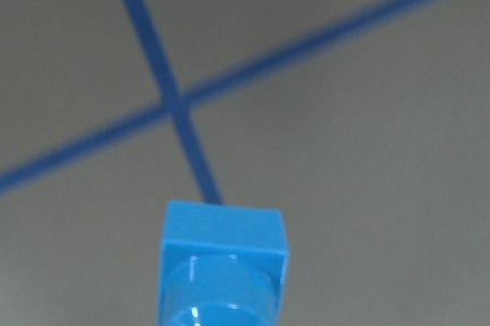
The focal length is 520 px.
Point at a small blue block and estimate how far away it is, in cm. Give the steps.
Pixel: (223, 252)
Edges: (160, 287), (282, 292)
Size in the image = sqrt((282 - 160)^2 + (292 - 287)^2) = 122 px
Actual size ≈ 3.3 cm
Depth = focal length * actual size / size in the image = 520 * 3.3 / 122 = 14.1 cm
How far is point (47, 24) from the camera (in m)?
0.258
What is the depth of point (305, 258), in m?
0.309
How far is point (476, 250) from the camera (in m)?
0.323
